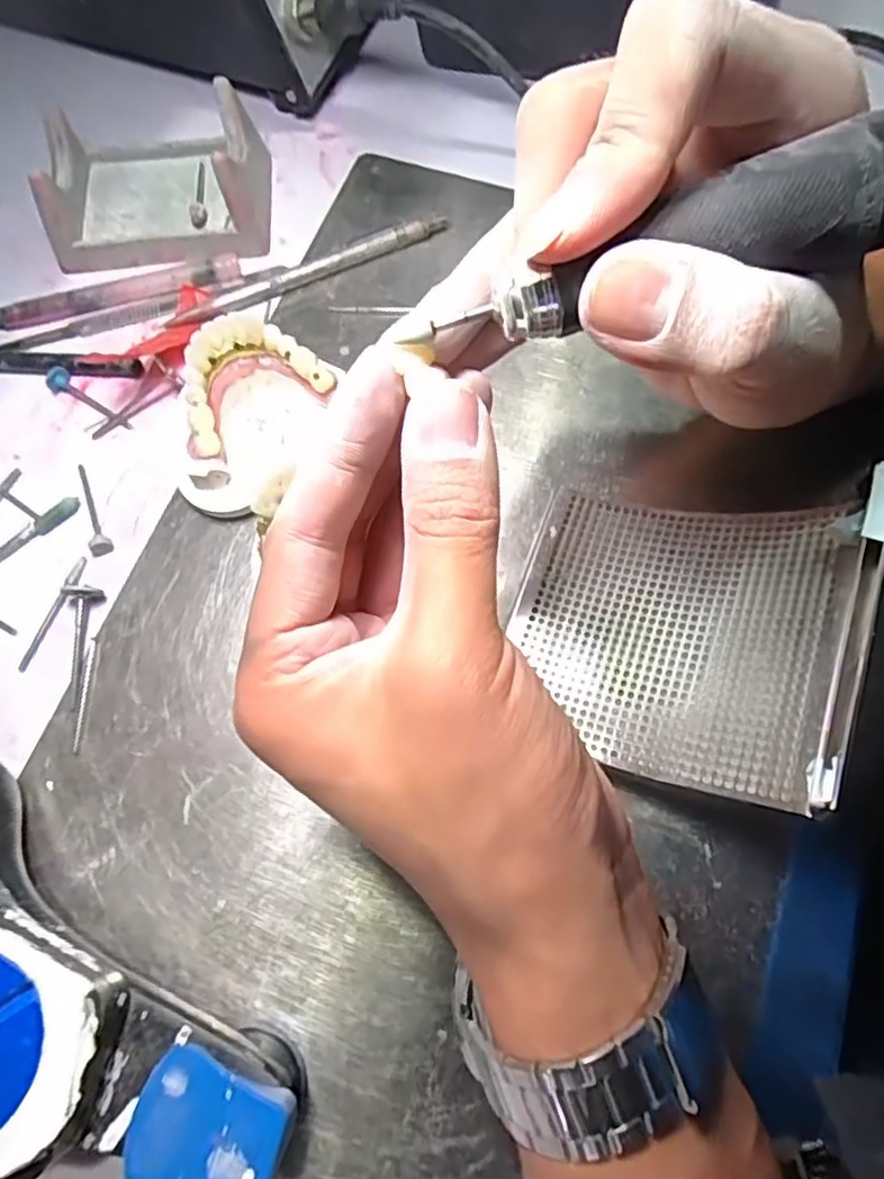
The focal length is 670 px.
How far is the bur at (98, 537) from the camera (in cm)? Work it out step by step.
Endpoints: (78, 465), (110, 553)
Real span ~ 3.9 cm
Apparent span = sqrt((110 - 78)**2 + (553 - 465)**2) = 94 px
Distance from the camera = focal length * real span / apparent span = 670 * 3.9 / 94 = 27.8 cm
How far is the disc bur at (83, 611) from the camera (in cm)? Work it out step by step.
Endpoints: (68, 585), (77, 707)
Real span ~ 4.7 cm
Apparent span = sqrt((77 - 68)**2 + (707 - 585)**2) = 122 px
Distance from the camera = focal length * real span / apparent span = 670 * 4.7 / 122 = 25.8 cm
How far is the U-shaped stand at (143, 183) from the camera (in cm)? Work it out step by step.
Endpoints: (29, 176), (271, 174)
Real span ~ 11.2 cm
Apparent span = sqrt((271 - 29)**2 + (176 - 174)**2) = 242 px
Distance from the camera = focal length * real span / apparent span = 670 * 11.2 / 242 = 31.0 cm
